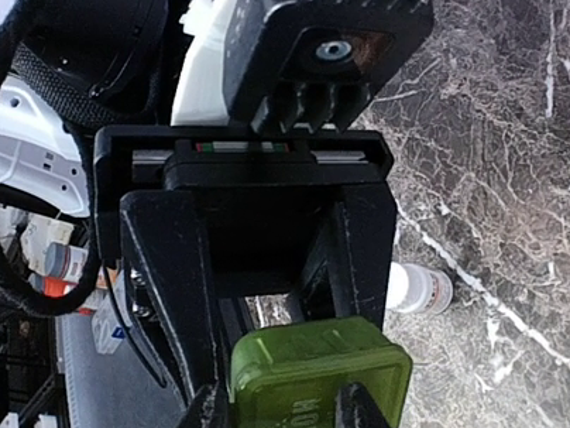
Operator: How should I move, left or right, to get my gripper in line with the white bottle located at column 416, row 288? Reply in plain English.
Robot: To bring the tool in line with the white bottle located at column 416, row 288, nudge it right.
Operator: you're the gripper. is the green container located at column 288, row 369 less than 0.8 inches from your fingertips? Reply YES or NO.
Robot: YES.
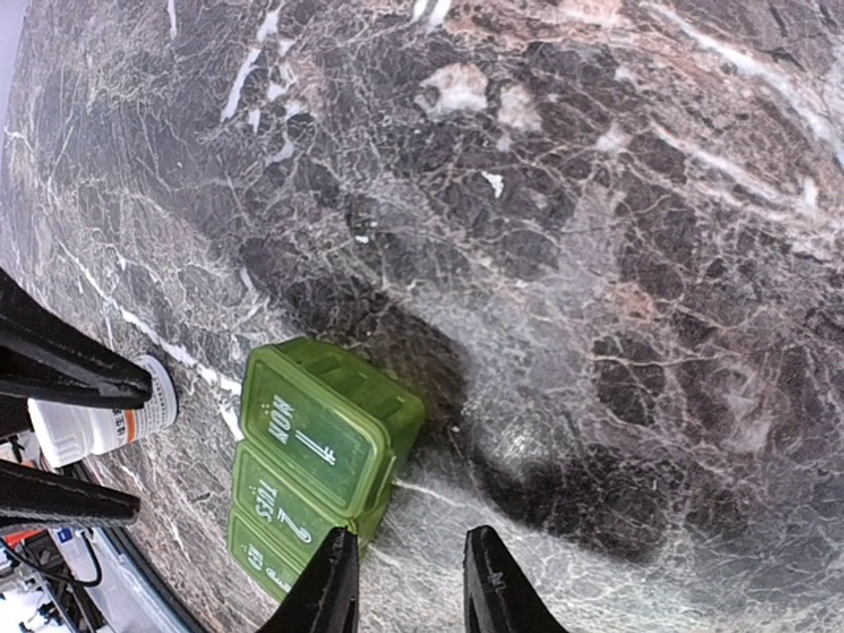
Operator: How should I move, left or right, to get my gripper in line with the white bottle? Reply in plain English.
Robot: To bring the tool in line with the white bottle, nudge it left.
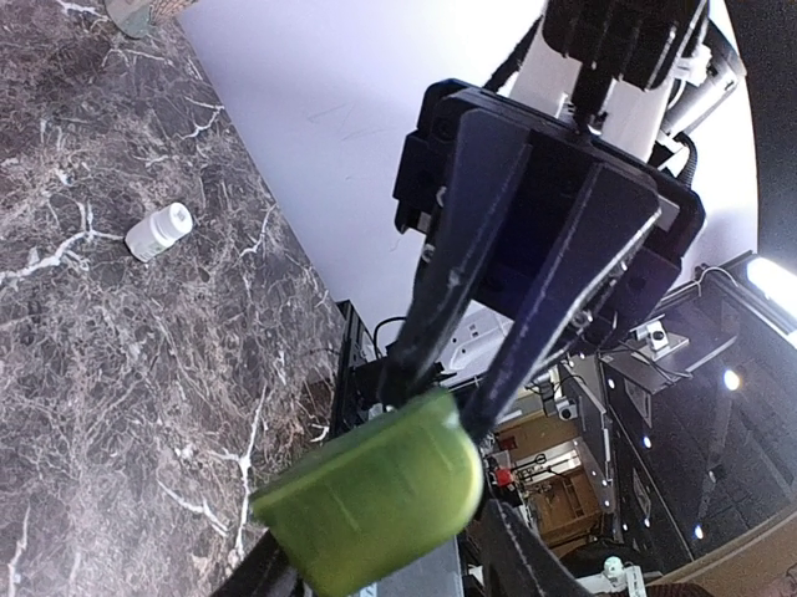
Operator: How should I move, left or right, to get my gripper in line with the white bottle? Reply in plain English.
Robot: To bring the tool in line with the white bottle, nudge it left.
